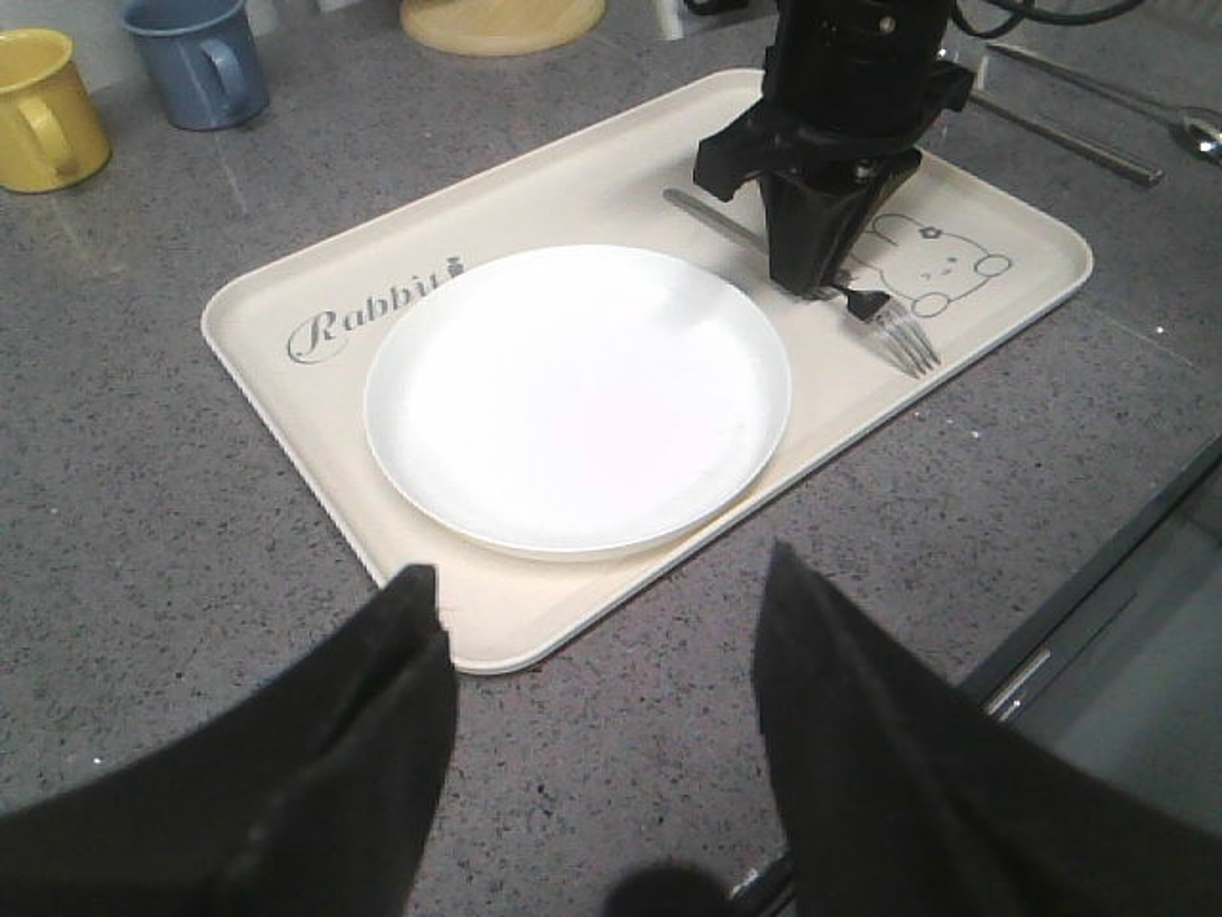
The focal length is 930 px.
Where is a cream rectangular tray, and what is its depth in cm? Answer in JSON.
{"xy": [961, 249], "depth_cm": 47.6}
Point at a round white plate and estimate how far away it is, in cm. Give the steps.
Pixel: (575, 400)
Endpoints: (365, 402), (789, 402)
Size in pixels = 789 - 365 = 424 px
True size ≈ 18.0 cm
Distance from the camera = focal length × true size / size in pixels = 930 × 18.0 / 424 = 39.5 cm
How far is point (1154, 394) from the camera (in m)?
0.41
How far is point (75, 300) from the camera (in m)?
0.48
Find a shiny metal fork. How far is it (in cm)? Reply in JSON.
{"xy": [892, 325], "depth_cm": 42.8}
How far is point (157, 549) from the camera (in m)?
0.38
